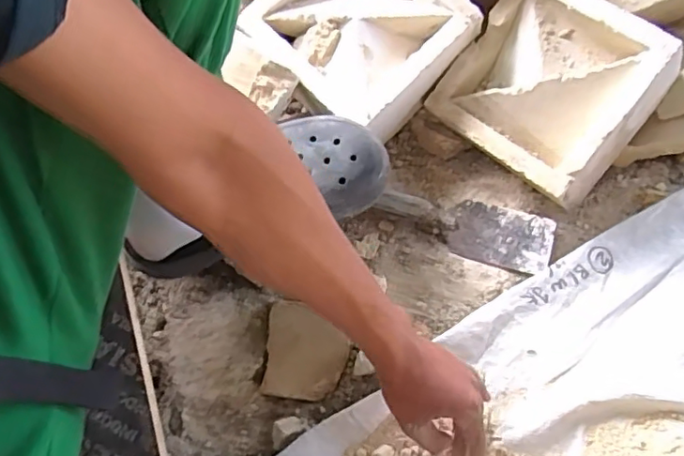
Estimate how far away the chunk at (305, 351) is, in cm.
61.6
